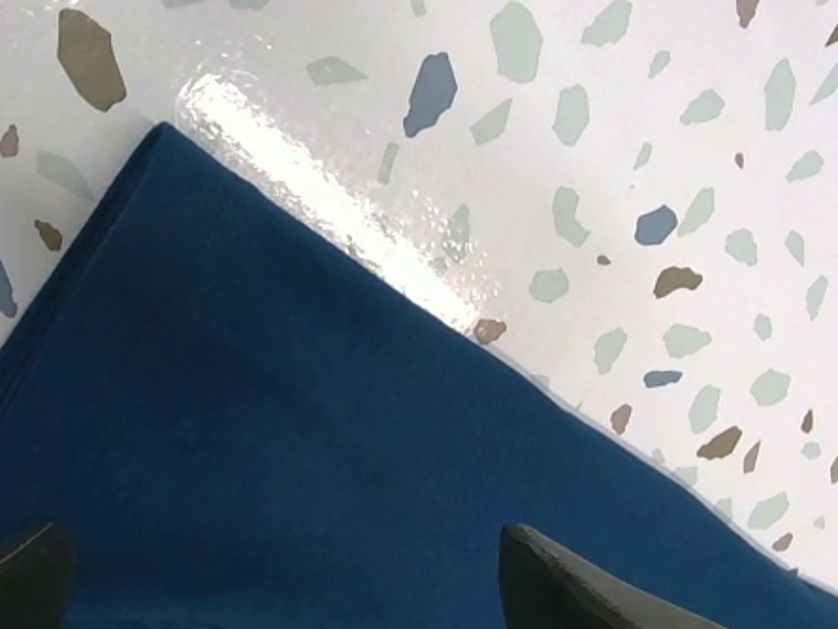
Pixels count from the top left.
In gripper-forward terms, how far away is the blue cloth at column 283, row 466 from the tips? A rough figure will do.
51 mm
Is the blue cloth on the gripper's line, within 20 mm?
nope
